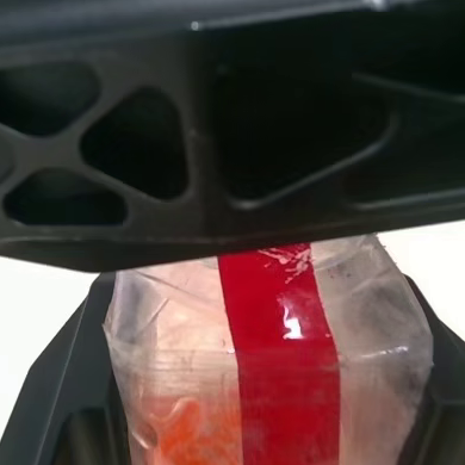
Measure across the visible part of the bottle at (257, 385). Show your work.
Real span: about 4.0 cm
Opposite edges: (123, 403), (430, 364)
Apparent span = sqrt((430 - 123)^2 + (403 - 364)^2) = 309 px
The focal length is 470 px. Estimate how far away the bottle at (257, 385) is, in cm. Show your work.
Distance from the camera = focal length * real span / apparent span = 470 * 4.0 / 309 = 6.1 cm
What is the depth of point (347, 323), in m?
0.06
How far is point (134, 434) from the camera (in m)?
0.06
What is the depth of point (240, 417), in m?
0.06
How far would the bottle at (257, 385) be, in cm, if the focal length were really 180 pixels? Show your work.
Distance from the camera = focal length * real span / apparent span = 180 * 4.0 / 309 = 2.3 cm
